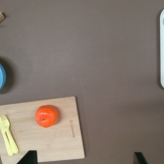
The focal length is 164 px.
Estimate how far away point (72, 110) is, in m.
0.582
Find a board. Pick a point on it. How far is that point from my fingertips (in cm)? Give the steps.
Where the fingertips would meet: pixel (85, 160), depth: about 16.4 cm
Board: pixel (61, 135), depth: about 60.3 cm
Ahead = object depth - fingertip depth = 60.3 - 16.4 = 43.9 cm
Right of the fingertips: about -11.8 cm
Down from the fingertips: about 7.2 cm
Total distance = sqrt(ahead^2 + right^2 + down^2) = sqrt(43.9^2 + (-11.8)^2 + 7.2^2) = 46.0 cm
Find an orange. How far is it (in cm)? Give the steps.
Position in the image: (46, 116)
Edges: (34, 116), (58, 116)
Size in the image = 58 - 34 = 24 px
True size: about 7.8 cm
Depth = focal length * true size / size in the image = 164 * 7.8 / 24 = 53.3 cm
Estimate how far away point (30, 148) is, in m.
0.619
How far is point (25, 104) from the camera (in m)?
0.587
